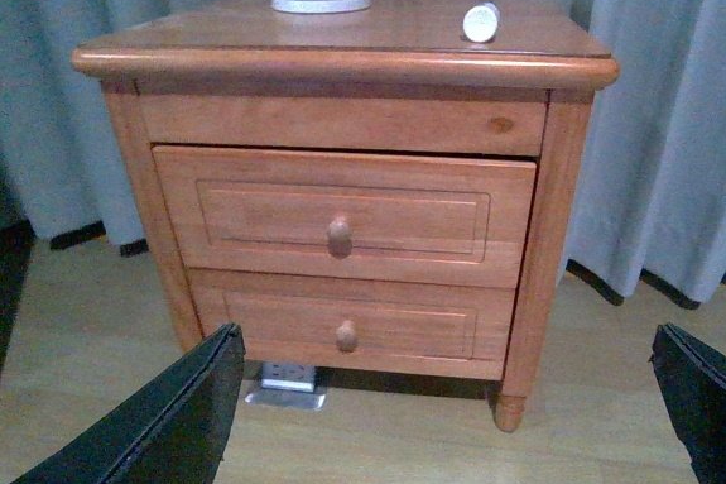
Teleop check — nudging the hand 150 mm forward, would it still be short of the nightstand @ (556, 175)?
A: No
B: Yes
B
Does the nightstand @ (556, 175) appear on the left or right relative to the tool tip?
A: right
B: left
A
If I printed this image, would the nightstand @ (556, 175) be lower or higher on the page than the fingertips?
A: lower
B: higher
B
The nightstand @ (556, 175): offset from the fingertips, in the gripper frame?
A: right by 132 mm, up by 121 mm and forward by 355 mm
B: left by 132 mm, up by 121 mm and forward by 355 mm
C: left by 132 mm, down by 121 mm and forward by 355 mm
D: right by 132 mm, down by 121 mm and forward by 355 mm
D
